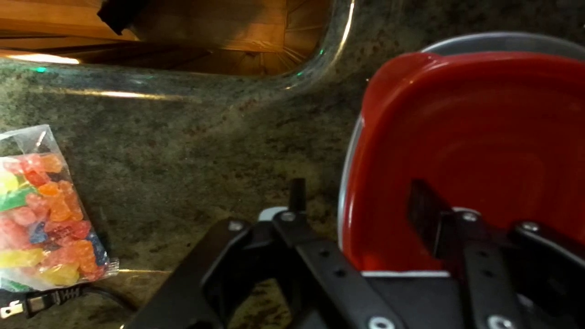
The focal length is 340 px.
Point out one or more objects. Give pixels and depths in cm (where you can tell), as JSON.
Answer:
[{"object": "red lid", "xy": [480, 150]}, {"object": "plug", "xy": [34, 303], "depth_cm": 27.9}]

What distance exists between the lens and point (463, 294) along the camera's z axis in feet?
0.28

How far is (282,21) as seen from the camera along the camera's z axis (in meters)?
1.02

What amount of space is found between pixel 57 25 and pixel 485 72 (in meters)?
1.13

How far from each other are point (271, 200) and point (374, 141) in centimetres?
12.8

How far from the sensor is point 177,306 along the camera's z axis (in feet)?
0.27

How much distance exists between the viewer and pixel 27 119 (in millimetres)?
230

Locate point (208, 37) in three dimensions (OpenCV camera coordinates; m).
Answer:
(-0.262, -0.387, 1.012)

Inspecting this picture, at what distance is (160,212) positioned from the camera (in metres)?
0.27

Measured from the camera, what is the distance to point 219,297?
99 mm

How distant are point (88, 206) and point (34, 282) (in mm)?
66

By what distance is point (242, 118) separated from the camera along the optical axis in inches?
9.58

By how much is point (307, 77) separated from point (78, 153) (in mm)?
173

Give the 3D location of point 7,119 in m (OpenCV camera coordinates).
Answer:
(-0.195, -0.032, 0.229)

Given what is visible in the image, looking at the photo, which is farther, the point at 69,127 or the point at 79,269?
the point at 79,269

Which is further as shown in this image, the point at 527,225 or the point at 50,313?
the point at 50,313

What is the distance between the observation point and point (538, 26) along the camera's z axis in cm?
23.9

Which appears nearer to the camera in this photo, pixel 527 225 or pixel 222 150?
pixel 527 225
